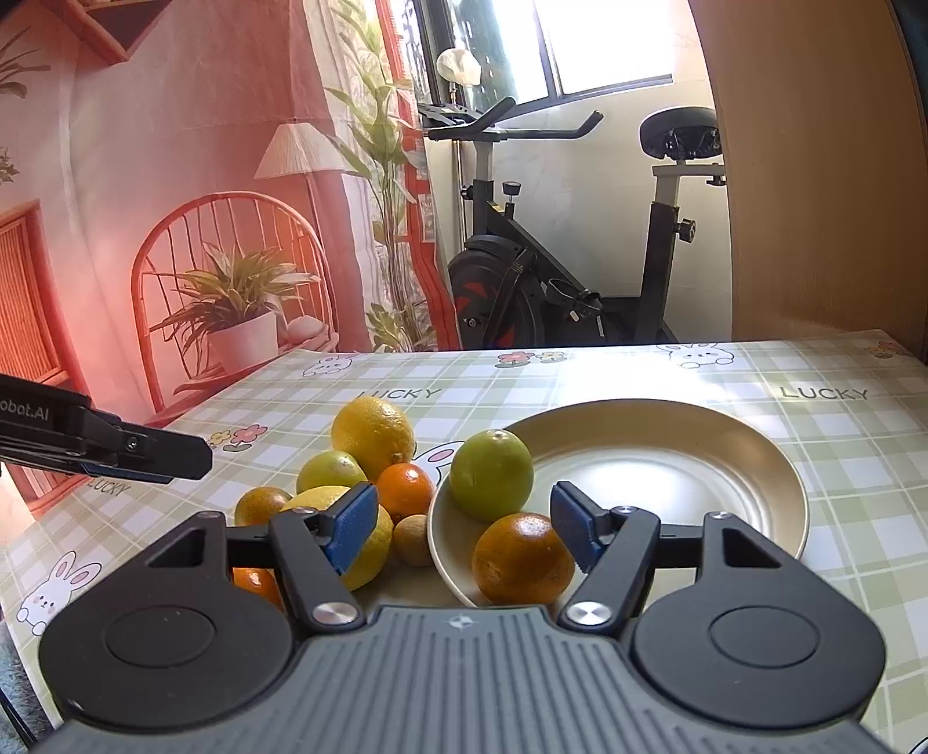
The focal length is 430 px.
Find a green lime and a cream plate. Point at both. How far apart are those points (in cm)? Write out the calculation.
Green lime: at (492, 467), depth: about 20.7 cm
Cream plate: at (725, 464), depth: about 21.0 cm
Gap across the image: about 13.5 cm
Depth gap = 21.0 - 20.7 = 0.3 cm
Total distance = sqrt(gap across the image^2 + depth gap^2) = sqrt(13.5^2 + 0.3^2) = 13.5 cm
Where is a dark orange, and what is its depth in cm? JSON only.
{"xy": [522, 560], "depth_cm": 15.0}
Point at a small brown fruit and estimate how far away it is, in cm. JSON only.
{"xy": [413, 540], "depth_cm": 19.8}
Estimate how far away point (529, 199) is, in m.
1.355
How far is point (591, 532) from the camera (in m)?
0.094
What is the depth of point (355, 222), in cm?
87.8
